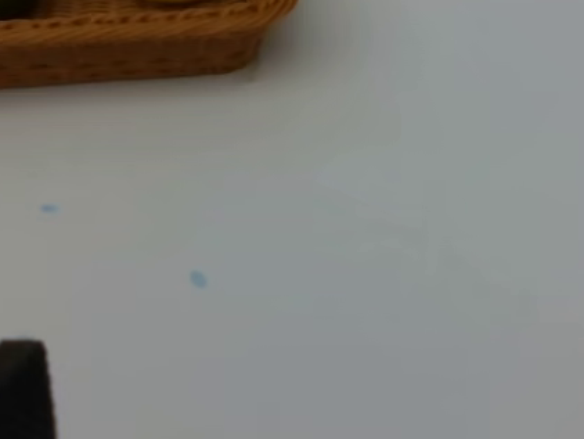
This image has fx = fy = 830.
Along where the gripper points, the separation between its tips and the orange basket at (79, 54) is 0.397 m.
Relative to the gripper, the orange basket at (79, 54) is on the left.
